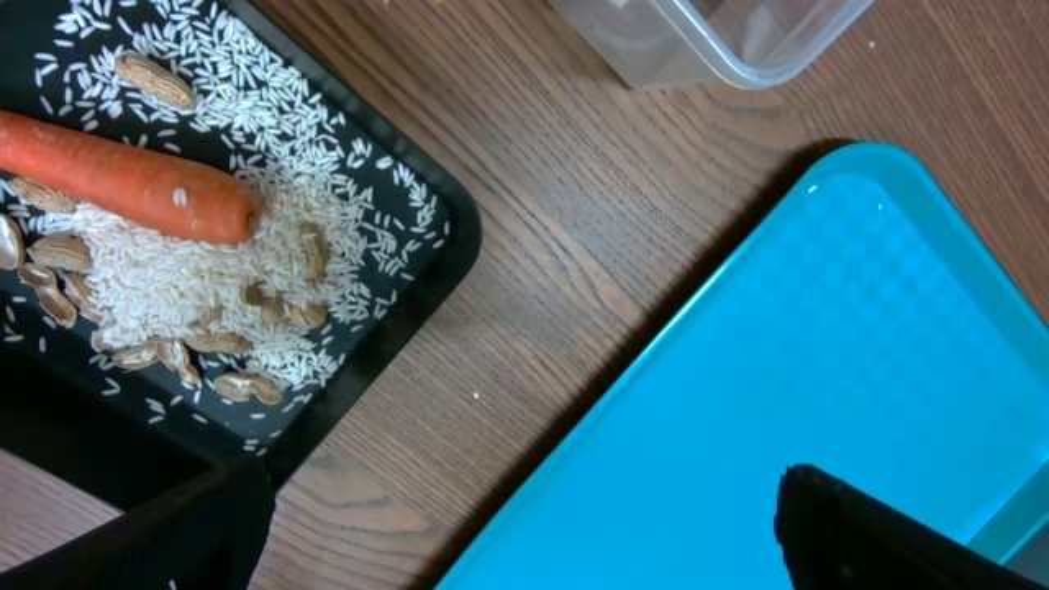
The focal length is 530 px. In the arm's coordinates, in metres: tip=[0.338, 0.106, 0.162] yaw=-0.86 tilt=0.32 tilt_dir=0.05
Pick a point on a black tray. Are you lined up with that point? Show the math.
Black tray: pixel (77, 431)
Where the gripper would land: (455, 294)
Gap right in the image ≈ -0.160 m
Gap up in the image ≈ -0.051 m
Image right, in the arm's axes = (cos(yaw), sin(yaw)) = (cos(-0.86), sin(-0.86)) = (0.652, -0.758)
Image up, in the arm's axes = (-sin(yaw), cos(yaw)) = (0.758, 0.652)
Move = gap right × image right + gap up × image up = -0.160 × (0.652, -0.758) + (-0.051) × (0.758, 0.652) = (-0.143, 0.088) m
Goal = tip + move = (0.338, 0.106) + (-0.143, 0.088) = (0.195, 0.194) m
Length of the move = √((-0.143)² + 0.088²) = 0.168 m
Lined up (within 0.02 m)? 0.168 ≥ 0.02, so no
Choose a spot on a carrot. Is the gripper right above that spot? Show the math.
Carrot: pixel (136, 181)
Where the gripper would land: (455, 294)
Gap right in the image ≈ -0.119 m
Gap up in the image ≈ 0.052 m
Image right, in the arm's axes = (cos(yaw), sin(yaw)) = (cos(-0.86), sin(-0.86)) = (0.652, -0.758)
Image up, in the arm's axes = (-sin(yaw), cos(yaw)) = (0.758, 0.652)
Move = gap right × image right + gap up × image up = -0.119 × (0.652, -0.758) + 0.052 × (0.758, 0.652) = (-0.038, 0.124) m
Goal = tip + move = (0.338, 0.106) + (-0.038, 0.124) = (0.300, 0.230) m
Length of the move = √((-0.038)² + 0.124²) = 0.130 m
Lined up (within 0.02 m)? 0.130 ≥ 0.02, so no
